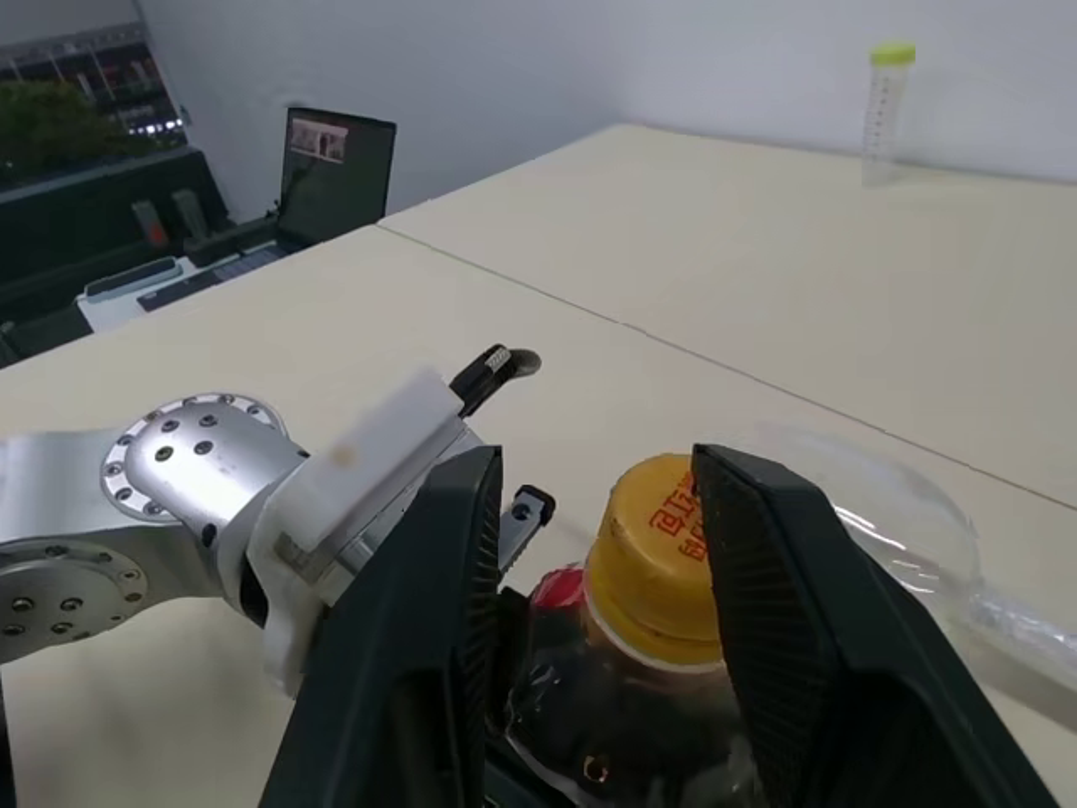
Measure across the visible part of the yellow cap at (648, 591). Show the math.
Physical span ≈ 3.1 cm
Edge pixels: (631, 468), (660, 668)
Span in pixels = √((660 − 631)² + (668 − 468)²) = 202 px
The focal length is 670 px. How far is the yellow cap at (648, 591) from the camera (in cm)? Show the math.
Distance from the camera = focal length × physical span ÷ span in pixels = 670 × 3.1 ÷ 202 = 10.3 cm
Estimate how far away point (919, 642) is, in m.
0.061
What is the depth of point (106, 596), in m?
0.207
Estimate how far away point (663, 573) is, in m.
0.092
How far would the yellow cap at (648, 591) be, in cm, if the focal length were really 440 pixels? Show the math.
Distance from the camera = focal length × physical span ÷ span in pixels = 440 × 3.1 ÷ 202 = 6.8 cm
